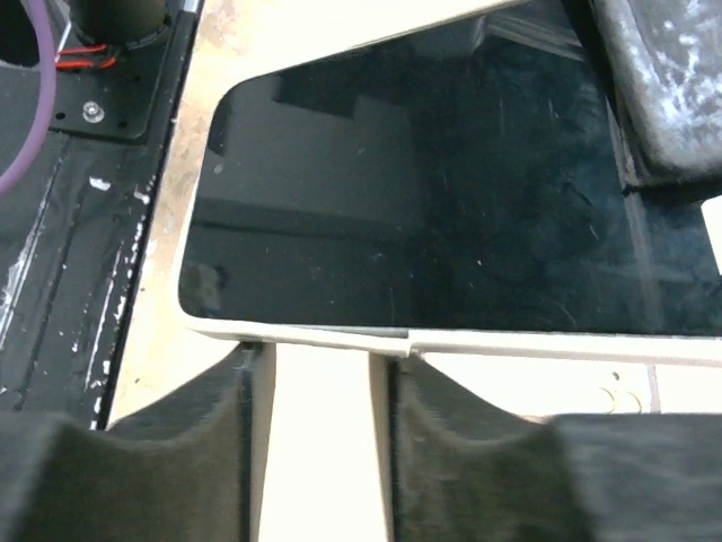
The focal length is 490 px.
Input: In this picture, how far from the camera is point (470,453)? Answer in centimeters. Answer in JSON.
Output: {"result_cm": 6.7}
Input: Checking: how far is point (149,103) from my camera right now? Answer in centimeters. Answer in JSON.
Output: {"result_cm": 32.8}
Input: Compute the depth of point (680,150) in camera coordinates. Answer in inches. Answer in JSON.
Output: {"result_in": 2.9}
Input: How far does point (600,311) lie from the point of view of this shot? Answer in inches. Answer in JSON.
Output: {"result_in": 3.2}
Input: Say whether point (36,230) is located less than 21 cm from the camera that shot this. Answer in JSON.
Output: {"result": false}
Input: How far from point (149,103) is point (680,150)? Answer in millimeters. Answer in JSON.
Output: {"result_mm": 332}
